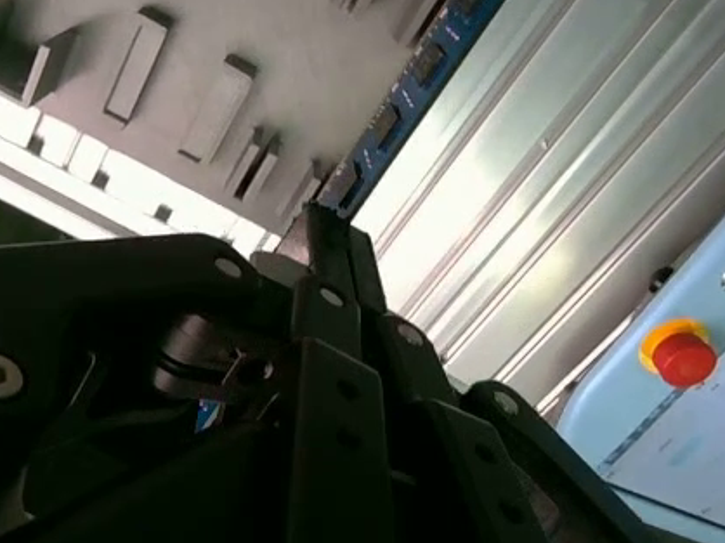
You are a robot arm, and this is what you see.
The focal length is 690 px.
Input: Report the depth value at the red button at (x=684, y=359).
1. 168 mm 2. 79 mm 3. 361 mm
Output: 3. 361 mm
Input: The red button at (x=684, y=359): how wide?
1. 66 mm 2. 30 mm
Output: 2. 30 mm
